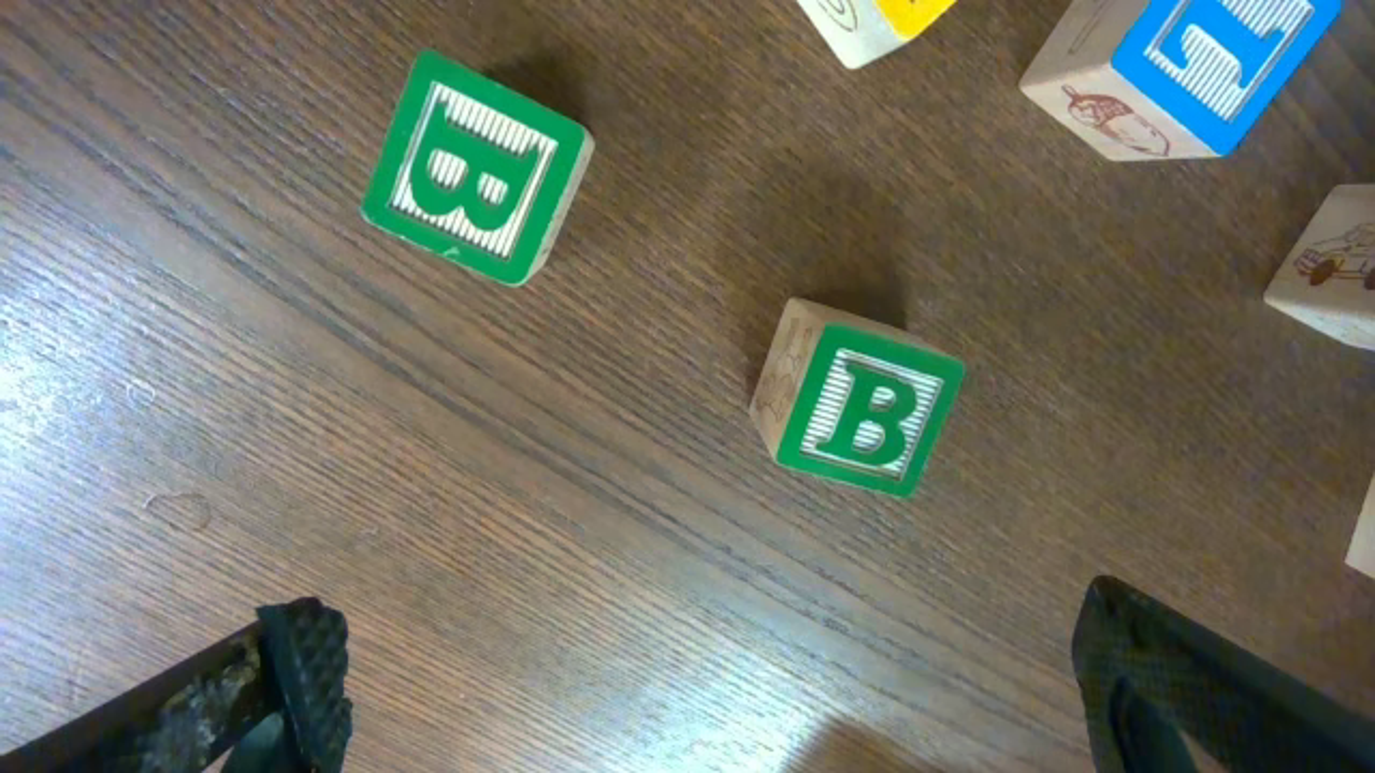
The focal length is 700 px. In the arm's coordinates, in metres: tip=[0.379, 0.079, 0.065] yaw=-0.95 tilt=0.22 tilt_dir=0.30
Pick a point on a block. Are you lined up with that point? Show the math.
Block: at (484, 153)
Spot straight below the gripper: (664, 453)
Gap right in the picture: about -0.031 m
Gap up in the picture: about 0.065 m
Picture right, in the arm's axes = (cos(yaw), sin(yaw)) = (cos(-0.95), sin(-0.95)) = (0.582, -0.813)
Picture up, in the arm's axes = (-sin(yaw), cos(yaw)) = (0.813, 0.582)
Move = gap right * picture right + gap up * picture up = -0.031 * (0.582, -0.813) + 0.065 * (0.813, 0.582) = (0.035, 0.063) m
Goal = tip + move = (0.379, 0.079) + (0.035, 0.063) = (0.414, 0.142) m
Length of the move = sqrt(0.035^2 + 0.063^2) = 0.072 m
Lined up (within 0.02 m)? 0.072 >= 0.02, so no
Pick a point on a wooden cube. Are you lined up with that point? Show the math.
Wooden cube: at (866, 35)
Spot straight below the gripper: (664, 453)
Gap right in the picture: about 0.037 m
Gap up in the picture: about 0.088 m
Picture right, in the arm's axes = (cos(yaw), sin(yaw)) = (cos(-0.95), sin(-0.95)) = (0.582, -0.813)
Picture up, in the arm's axes = (-sin(yaw), cos(yaw)) = (0.813, 0.582)
Move = gap right * picture right + gap up * picture up = 0.037 * (0.582, -0.813) + 0.088 * (0.813, 0.582) = (0.093, 0.021) m
Goal = tip + move = (0.379, 0.079) + (0.093, 0.021) = (0.472, 0.100) m
Length of the move = sqrt(0.093^2 + 0.021^2) = 0.095 m
Lined up (within 0.02 m)? 0.095 >= 0.02, so no
